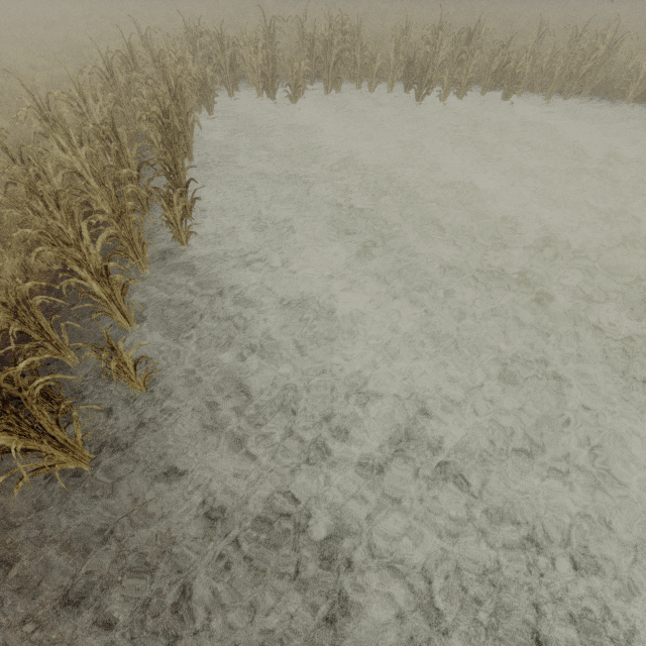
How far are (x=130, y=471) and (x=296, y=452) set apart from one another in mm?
1845

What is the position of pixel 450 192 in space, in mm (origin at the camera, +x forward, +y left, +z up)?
(7938, -3138, 3212)

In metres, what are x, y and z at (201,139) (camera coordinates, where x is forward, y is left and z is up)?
(9.10, 3.43, 5.16)

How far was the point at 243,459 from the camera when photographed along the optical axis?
147 inches

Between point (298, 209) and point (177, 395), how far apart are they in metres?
4.70

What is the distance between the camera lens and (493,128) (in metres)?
10.3

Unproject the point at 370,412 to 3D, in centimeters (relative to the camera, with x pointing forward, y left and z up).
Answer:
(418, -62, -116)

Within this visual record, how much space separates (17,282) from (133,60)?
722cm

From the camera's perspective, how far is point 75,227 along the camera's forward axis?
16.3 feet

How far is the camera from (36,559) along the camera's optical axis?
307 centimetres

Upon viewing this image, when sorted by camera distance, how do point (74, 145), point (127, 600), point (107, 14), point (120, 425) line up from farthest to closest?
point (107, 14), point (74, 145), point (120, 425), point (127, 600)

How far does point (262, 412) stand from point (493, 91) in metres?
14.1

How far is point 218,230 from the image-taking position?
647 cm

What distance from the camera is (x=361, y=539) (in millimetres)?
3305

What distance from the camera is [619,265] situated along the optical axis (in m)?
6.38

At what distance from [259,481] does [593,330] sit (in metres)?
5.62

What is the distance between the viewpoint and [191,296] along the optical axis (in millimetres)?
5309

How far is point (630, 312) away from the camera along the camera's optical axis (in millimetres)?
5566

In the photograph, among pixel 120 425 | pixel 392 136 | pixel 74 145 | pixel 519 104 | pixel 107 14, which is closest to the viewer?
pixel 120 425

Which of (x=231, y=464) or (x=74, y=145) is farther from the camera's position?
(x=74, y=145)

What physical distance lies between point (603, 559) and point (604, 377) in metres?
2.49

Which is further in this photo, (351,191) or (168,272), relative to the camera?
(351,191)

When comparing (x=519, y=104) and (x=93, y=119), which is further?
(x=519, y=104)
